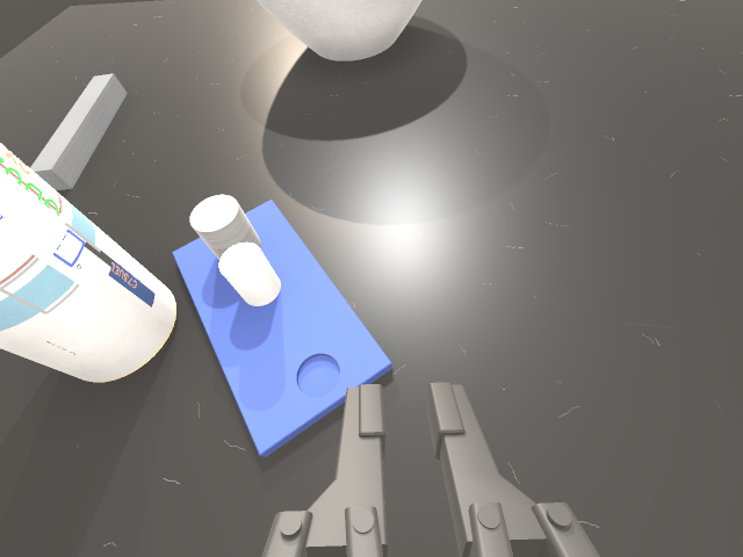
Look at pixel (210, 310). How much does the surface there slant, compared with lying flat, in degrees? 0
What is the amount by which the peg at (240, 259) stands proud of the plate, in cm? 3
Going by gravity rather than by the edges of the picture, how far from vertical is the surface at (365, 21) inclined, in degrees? 33
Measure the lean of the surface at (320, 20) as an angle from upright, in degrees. 31
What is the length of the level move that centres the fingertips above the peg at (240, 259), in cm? 11
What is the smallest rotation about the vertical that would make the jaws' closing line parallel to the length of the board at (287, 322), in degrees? 58
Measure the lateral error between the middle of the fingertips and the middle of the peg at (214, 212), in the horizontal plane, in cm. 15
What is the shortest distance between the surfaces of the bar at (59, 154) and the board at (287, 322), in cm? 14
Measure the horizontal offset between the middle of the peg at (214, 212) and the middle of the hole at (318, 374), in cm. 10
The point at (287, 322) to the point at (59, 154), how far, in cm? 26
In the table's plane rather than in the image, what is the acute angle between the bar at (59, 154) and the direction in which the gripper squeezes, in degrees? 90
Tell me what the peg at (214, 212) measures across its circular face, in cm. 3
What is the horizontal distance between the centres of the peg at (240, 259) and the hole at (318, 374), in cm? 6
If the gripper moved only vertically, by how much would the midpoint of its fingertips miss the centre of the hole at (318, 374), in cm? 5
